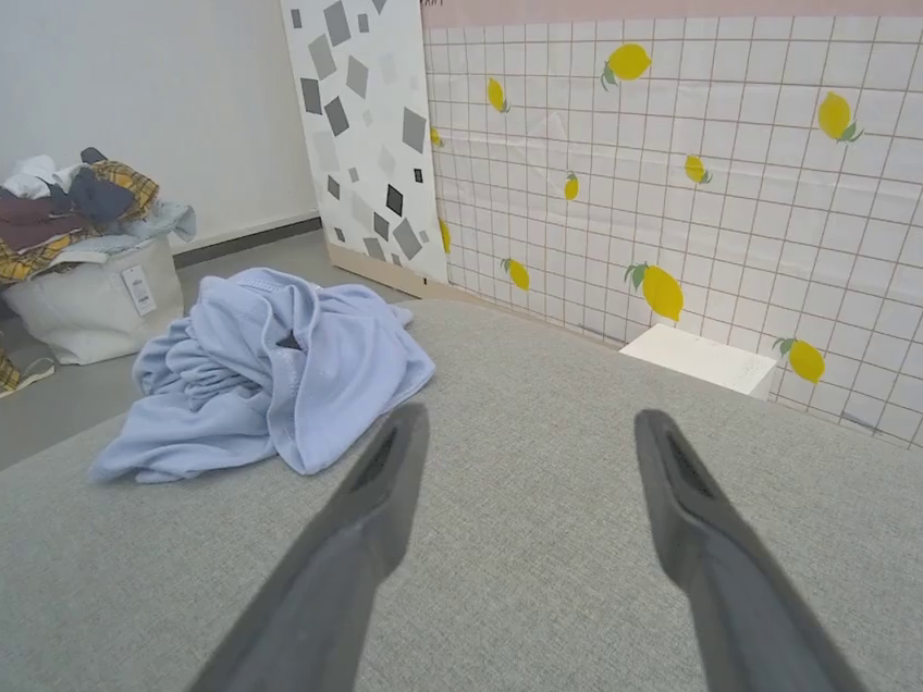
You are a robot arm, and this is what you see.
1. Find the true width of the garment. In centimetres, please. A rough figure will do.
Best guess: 22 cm.
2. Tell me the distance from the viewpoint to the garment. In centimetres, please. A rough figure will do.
The camera is 32 cm from the garment.
